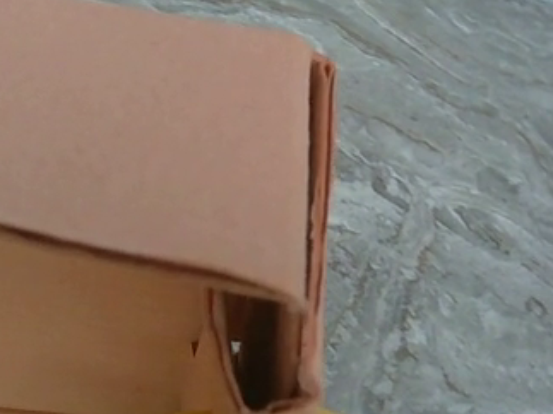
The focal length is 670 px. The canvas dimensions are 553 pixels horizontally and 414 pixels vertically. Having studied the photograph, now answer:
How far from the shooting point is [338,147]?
36.8 centimetres

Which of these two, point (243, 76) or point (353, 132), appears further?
point (353, 132)

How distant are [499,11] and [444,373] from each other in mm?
293

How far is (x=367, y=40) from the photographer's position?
1.380 feet

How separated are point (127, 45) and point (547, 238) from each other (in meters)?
0.386

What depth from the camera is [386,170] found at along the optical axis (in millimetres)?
378

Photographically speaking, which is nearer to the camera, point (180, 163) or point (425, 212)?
point (180, 163)

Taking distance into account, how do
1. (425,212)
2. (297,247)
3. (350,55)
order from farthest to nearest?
(350,55)
(425,212)
(297,247)

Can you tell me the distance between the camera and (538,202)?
0.423 meters

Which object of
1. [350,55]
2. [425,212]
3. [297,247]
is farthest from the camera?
[350,55]

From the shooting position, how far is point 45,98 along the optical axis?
0.207 feet

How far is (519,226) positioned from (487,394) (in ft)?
0.365

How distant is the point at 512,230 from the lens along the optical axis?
40.2 cm

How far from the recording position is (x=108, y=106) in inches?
2.52

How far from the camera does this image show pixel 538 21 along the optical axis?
1.698 ft

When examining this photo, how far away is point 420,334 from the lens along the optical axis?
33.9cm

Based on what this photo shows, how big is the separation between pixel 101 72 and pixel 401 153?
13.19 inches

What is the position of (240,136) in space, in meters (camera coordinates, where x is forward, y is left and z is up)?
(0.064, 0.004, 0.007)

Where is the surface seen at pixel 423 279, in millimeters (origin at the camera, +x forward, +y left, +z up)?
(355, -76, -38)

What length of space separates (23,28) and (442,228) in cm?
33.2

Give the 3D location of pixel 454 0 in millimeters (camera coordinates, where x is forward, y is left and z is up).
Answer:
(481, -127, 148)

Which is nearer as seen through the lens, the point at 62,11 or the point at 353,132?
the point at 62,11
